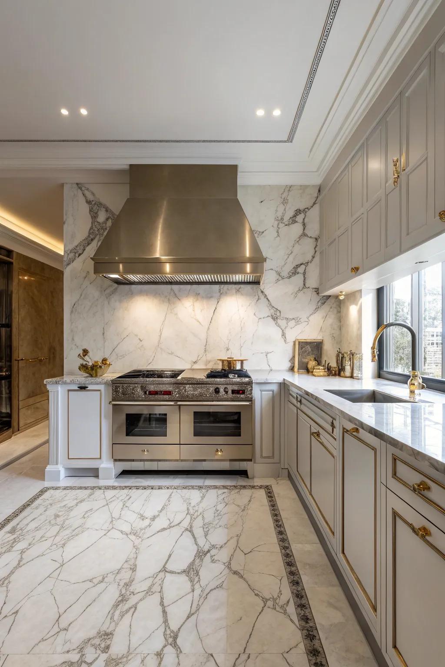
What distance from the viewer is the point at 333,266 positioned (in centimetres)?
290

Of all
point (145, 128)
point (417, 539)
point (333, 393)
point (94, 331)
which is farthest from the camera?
point (94, 331)

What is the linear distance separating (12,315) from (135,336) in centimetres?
214

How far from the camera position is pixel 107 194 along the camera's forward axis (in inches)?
134

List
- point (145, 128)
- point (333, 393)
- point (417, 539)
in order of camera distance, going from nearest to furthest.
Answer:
point (417, 539)
point (333, 393)
point (145, 128)

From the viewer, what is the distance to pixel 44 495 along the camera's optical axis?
269cm

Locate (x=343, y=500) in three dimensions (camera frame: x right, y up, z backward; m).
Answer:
(0.58, -0.80, -1.64)

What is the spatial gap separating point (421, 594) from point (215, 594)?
3.34 ft

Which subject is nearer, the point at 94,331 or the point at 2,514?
the point at 2,514

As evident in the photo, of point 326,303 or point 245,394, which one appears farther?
point 326,303

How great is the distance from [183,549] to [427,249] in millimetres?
2057

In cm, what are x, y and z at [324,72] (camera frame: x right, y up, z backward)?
(64, 163, -215)

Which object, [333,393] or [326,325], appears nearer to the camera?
[333,393]

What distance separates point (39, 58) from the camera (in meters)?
2.08

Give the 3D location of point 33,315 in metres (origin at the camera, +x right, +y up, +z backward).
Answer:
(-2.73, 0.25, -4.98)

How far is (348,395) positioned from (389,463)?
114 centimetres

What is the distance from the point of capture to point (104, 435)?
296 cm

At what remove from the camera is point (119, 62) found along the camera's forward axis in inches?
82.7

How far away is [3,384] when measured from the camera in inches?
173

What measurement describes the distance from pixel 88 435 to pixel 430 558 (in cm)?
268

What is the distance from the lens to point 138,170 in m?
3.11

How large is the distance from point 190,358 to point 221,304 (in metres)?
0.63

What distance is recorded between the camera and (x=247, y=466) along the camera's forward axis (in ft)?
9.80
